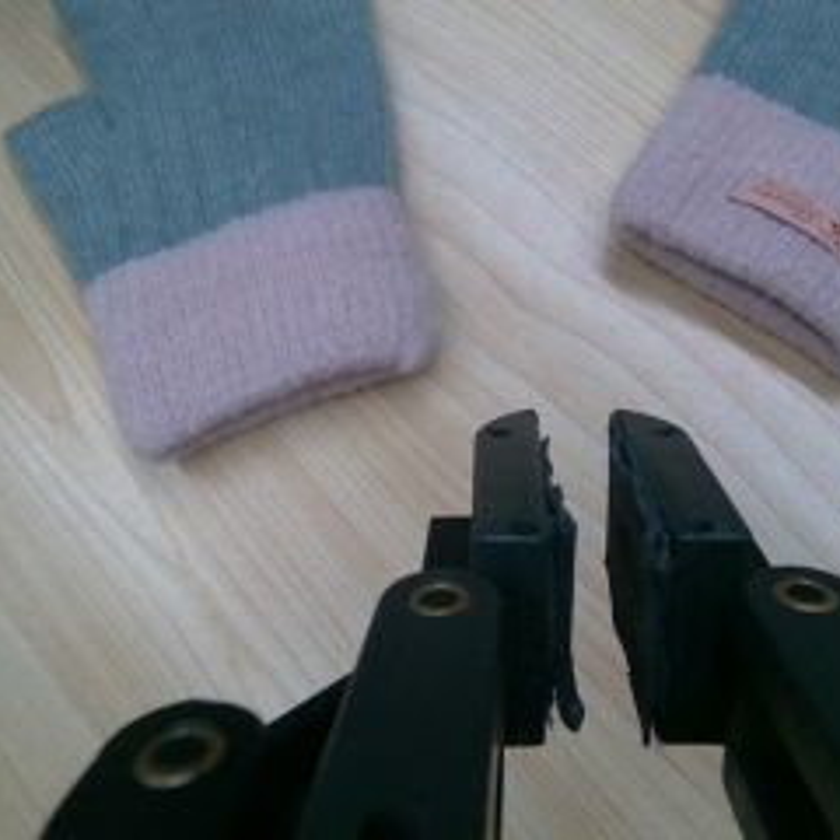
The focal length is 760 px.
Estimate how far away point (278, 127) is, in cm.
20.5
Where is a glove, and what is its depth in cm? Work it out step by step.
Location: (204, 169)
Endpoints: (56, 240), (388, 171)
Apparent span = √((388 − 56)² + (240 − 171)²) = 339 px
Physical span ≈ 8.9 cm
Depth = focal length × physical span ÷ apparent span = 760 × 8.9 ÷ 339 = 20.0 cm
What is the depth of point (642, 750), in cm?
17.1
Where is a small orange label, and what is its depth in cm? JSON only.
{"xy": [764, 194], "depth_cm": 18.8}
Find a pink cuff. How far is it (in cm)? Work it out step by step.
Location: (271, 316)
Endpoints: (105, 372), (416, 263)
Apparent span = √((416 − 105)² + (372 − 263)²) = 330 px
Physical span ≈ 7.9 cm
Depth = focal length × physical span ÷ apparent span = 760 × 7.9 ÷ 330 = 18.2 cm
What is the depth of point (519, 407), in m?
0.194
